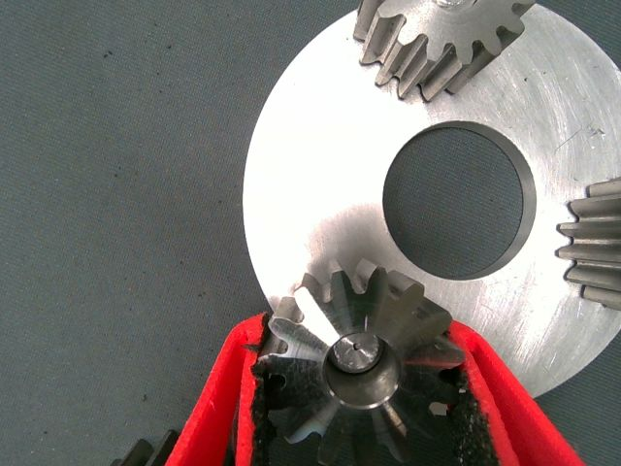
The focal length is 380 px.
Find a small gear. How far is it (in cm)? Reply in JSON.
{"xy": [359, 351], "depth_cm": 7.9}
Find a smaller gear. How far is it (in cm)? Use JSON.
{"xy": [594, 249], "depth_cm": 11.8}
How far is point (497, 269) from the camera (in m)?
0.125
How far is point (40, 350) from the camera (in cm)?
12.4
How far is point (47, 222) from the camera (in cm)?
12.3
